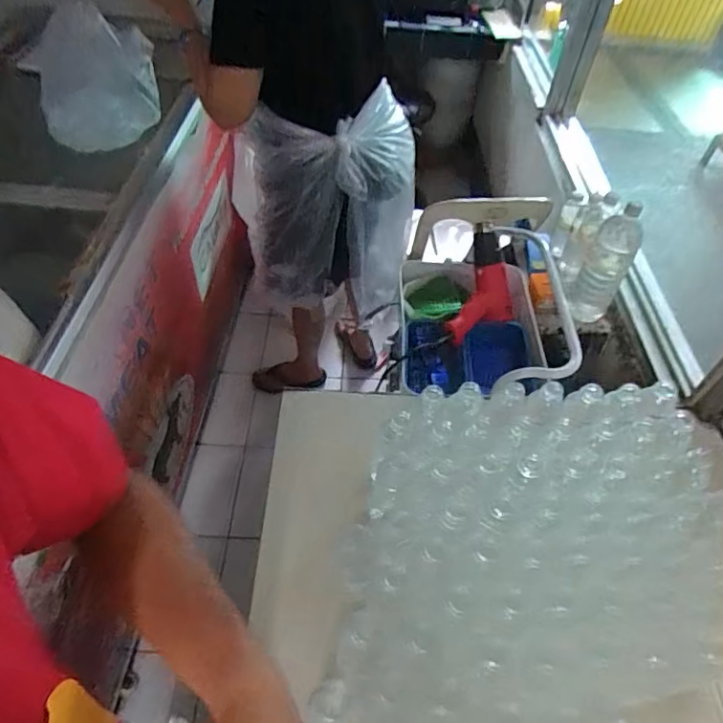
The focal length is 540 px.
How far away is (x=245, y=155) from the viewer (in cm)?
165.1

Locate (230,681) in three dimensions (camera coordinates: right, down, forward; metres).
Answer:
(-0.073, 0.179, 0.301)

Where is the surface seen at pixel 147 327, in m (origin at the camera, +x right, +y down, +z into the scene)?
(-0.494, -0.078, 1.244)

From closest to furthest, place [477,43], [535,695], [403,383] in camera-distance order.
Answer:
[535,695] → [403,383] → [477,43]

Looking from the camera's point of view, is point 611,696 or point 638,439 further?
point 638,439

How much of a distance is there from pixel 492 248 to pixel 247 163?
889mm

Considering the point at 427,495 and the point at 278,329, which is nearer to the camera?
the point at 427,495

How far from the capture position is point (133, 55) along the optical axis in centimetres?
126.0

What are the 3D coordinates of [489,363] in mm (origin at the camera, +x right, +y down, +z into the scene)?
(271, 5, 1143)

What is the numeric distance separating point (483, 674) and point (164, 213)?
4.292ft

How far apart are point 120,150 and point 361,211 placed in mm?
637

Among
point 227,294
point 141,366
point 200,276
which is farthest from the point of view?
point 227,294

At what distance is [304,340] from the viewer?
1673 mm

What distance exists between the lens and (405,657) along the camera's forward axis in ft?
1.749

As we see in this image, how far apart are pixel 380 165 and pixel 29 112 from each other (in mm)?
1136

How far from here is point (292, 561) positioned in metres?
0.716

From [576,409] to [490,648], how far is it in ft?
1.138

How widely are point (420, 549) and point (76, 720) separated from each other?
370 millimetres

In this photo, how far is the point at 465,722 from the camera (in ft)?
1.648

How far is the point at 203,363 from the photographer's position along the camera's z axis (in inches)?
78.31

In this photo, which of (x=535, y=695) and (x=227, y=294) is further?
(x=227, y=294)

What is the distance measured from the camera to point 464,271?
4.287 feet

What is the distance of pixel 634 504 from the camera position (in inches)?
25.95
